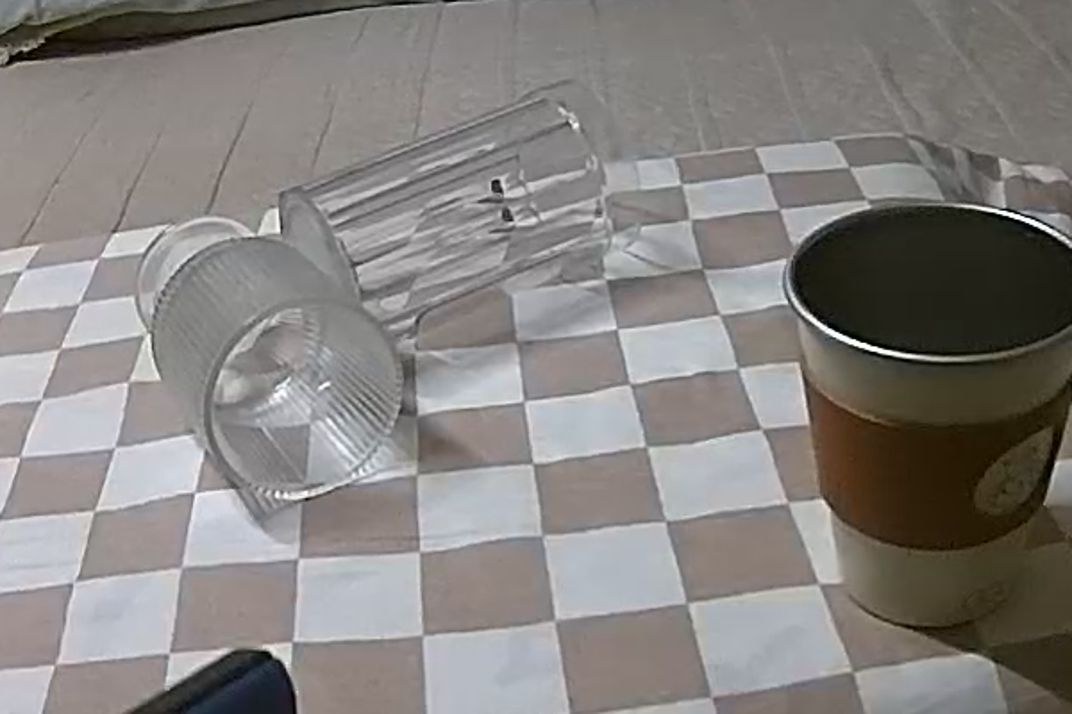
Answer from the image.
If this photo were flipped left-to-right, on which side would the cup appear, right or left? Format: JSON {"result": "left"}
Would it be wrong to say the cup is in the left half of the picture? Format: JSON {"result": "yes"}
